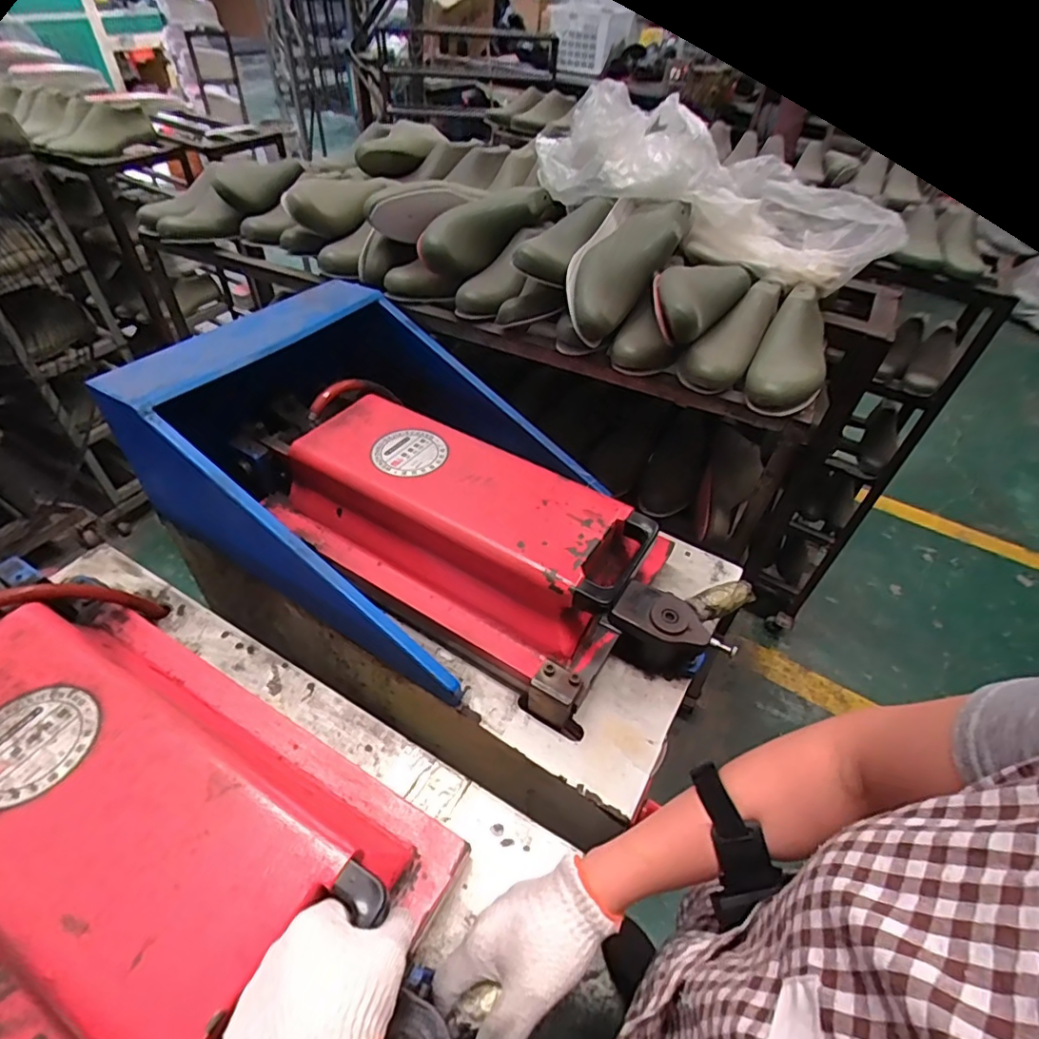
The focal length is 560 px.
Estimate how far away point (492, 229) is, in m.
0.86
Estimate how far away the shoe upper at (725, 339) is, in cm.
78.5
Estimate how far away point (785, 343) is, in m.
0.73
